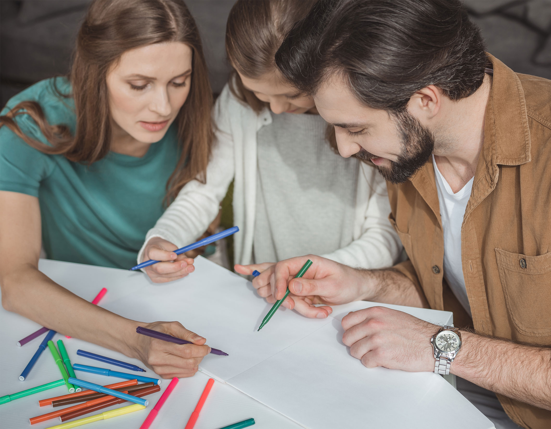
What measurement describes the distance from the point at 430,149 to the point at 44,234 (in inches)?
53.6

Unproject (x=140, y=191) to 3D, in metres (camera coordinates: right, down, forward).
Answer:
(-0.49, -0.08, 1.70)

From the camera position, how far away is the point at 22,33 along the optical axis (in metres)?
2.65

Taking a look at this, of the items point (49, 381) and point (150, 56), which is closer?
point (49, 381)

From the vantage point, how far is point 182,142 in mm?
1704

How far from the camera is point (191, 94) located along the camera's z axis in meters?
1.57

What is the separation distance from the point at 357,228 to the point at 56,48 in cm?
209

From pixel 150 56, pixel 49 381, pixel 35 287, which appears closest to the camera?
pixel 49 381

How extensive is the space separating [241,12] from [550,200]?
901 mm

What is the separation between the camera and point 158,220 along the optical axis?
1500mm

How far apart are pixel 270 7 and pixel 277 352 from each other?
2.88 ft

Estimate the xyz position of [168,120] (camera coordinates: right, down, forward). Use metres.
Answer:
(-0.35, -0.31, 1.52)

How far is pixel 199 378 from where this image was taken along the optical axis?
0.88 meters

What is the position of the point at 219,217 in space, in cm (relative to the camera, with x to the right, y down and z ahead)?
(-24, 1, 196)

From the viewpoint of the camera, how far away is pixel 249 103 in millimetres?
1602

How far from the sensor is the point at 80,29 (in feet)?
4.64

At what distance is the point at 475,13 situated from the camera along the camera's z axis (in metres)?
2.20

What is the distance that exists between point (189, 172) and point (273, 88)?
499 mm

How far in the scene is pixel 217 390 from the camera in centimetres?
85

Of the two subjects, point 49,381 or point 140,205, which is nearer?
point 49,381

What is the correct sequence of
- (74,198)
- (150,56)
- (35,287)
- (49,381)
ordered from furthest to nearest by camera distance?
(74,198) > (150,56) > (35,287) > (49,381)

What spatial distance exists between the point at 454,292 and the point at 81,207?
125cm
